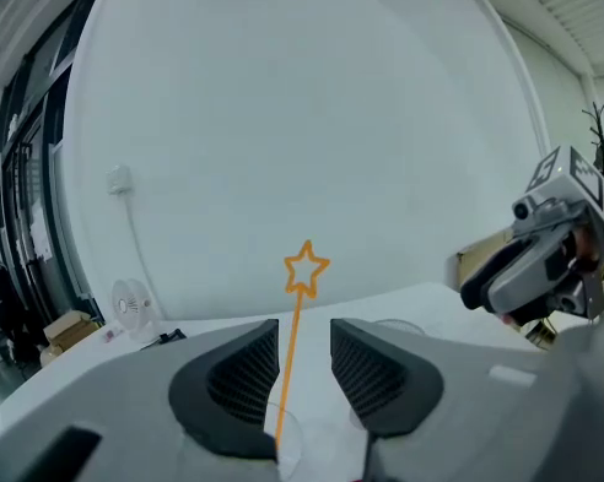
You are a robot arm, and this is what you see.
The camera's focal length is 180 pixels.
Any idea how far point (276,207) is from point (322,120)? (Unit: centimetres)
28.8
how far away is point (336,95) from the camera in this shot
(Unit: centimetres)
45.4
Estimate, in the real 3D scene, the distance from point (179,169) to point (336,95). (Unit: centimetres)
52.8
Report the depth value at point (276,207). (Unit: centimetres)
51.9
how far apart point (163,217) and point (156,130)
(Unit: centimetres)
29.0
